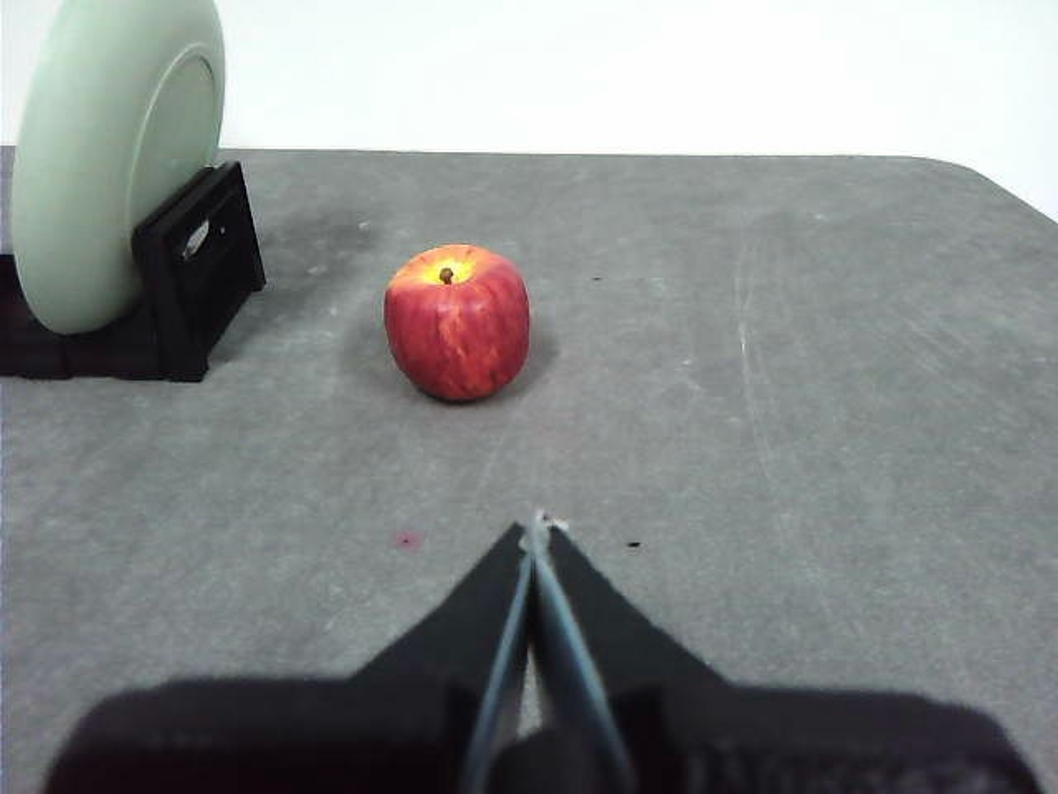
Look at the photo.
- What is the true 3D distance from the apple at (458, 323) to the green plate at (108, 157)? Roughly is fine. Use a full sentence.
- The distance of the apple at (458, 323) from the green plate at (108, 157) is about 6 inches.
- From this photo, how wide is the apple at (458, 323)? Roughly is fine. Use a full sentence.
- In reality, the apple at (458, 323) is 3 inches wide.
- Depth to the green plate at (108, 157), please. Roughly is fine. Use a full sentence.
- The green plate at (108, 157) lies at roughly 12 inches from the camera.
- What distance separates the apple at (458, 323) from the camera? Roughly is fine. Use a full sentence.
- The apple at (458, 323) sits 13 inches from the camera.
